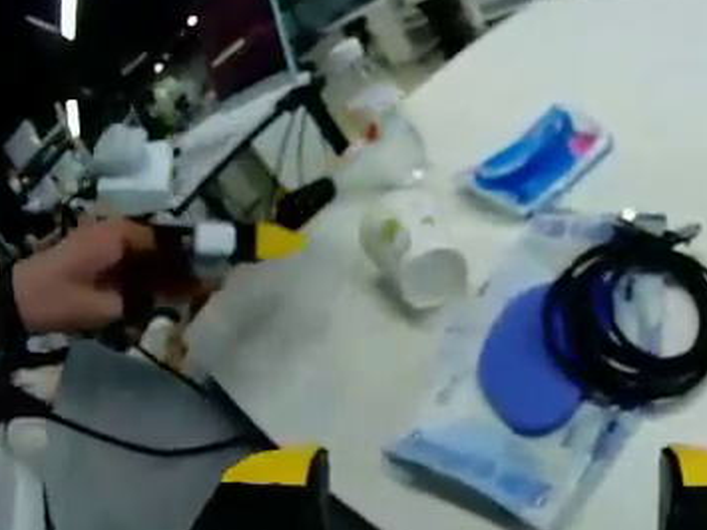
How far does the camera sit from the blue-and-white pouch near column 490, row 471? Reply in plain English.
Around 18.5 cm.
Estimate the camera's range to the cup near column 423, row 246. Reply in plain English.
28.5 cm, roughly.
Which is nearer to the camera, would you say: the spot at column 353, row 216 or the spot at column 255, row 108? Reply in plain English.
It looks like the spot at column 353, row 216 is nearer.
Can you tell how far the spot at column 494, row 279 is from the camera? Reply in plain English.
Roughly 27.9 cm.
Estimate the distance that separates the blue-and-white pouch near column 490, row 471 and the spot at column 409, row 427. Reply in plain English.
approx 6.0 cm
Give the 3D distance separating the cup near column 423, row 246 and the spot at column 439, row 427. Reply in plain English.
Looks like 12.1 cm.
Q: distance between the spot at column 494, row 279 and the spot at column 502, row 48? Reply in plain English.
I'd say 62.6 cm.
